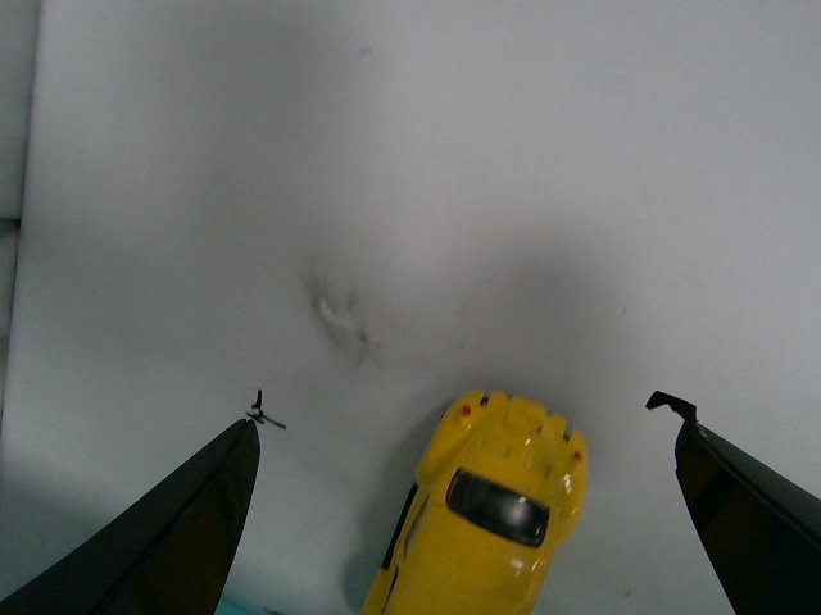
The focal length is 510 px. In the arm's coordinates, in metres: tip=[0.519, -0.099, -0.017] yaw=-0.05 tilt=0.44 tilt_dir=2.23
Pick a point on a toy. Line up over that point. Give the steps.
Toy: at (494, 514)
Where the gripper would land: (491, 354)
Offset right in the image ≈ 0.008 m
Offset up in the image ≈ -0.031 m
Image right, in the arm's axes = (cos(yaw), sin(yaw)) = (cos(-0.05), sin(-0.05)) = (0.999, -0.050)
Image up, in the arm's axes = (-sin(yaw), cos(yaw)) = (0.050, 0.999)
Move = offset right · image right + offset up · image up = 0.008 · (0.999, -0.050) + (-0.031) · (0.050, 0.999) = (0.006, -0.031) m
Goal = tip + move = (0.519, -0.099) + (0.006, -0.031) = (0.525, -0.130) m
Distance to move = √(0.006² + (-0.031)²) = 0.032 m
Already lined up (within 0.02 m)? 0.032 ≥ 0.02, so no
